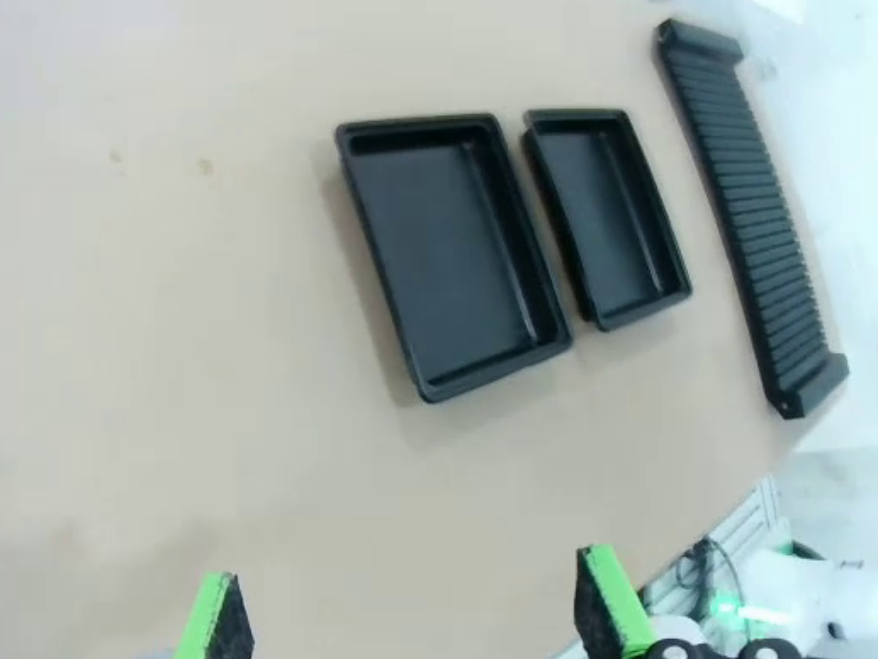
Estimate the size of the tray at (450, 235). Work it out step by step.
Physical span ≈ 19.0 cm
Edge pixels: (414, 119), (498, 378)
Span in pixels = √((498 − 414)² + (378 − 119)²) = 272 px
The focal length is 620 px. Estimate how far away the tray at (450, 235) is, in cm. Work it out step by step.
Depth = focal length × physical span ÷ span in pixels = 620 × 19.0 ÷ 272 = 43.3 cm
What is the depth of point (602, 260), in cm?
51.0
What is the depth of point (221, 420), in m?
0.340
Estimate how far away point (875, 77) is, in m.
1.226
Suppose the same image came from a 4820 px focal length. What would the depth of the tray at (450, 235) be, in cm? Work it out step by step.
Depth = focal length × physical span ÷ span in pixels = 4820 × 19.0 ÷ 272 = 336.7 cm
